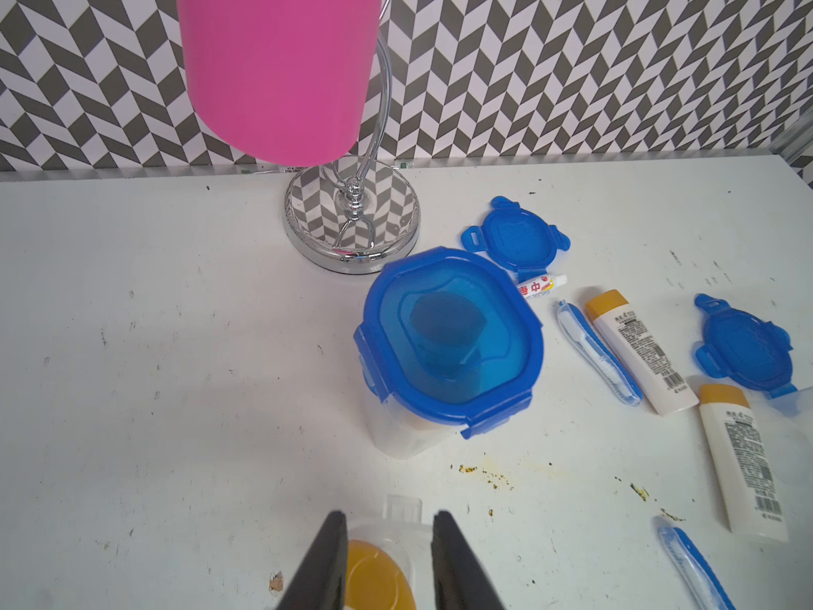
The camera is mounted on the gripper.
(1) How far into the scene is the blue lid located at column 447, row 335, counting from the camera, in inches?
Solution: Roughly 6.5 inches.
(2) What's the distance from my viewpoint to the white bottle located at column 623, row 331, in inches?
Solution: Roughly 12.8 inches.
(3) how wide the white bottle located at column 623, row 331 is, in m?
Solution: Roughly 0.035 meters.
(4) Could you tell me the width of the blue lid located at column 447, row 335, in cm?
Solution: Roughly 8.4 centimeters.
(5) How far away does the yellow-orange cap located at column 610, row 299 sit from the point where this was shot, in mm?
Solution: Roughly 341 millimeters.
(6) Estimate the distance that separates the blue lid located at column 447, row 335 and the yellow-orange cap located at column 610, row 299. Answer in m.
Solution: Roughly 0.267 meters.
